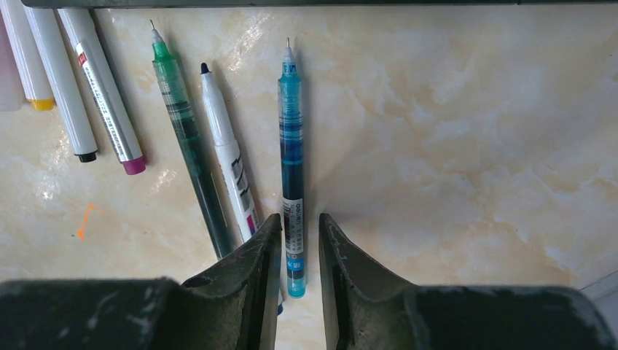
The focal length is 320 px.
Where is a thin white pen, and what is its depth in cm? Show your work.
Pixel: (41, 17)
Opposite edges: (51, 86), (74, 78)
Apparent span = √((74 − 51)² + (86 − 78)²) = 24 px
Actual span ≈ 1.0 cm
Depth = focal length × actual span ÷ apparent span = 320 × 1.0 ÷ 24 = 13.3 cm
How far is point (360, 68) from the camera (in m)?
0.119
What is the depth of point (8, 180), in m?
0.177
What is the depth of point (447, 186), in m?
0.134
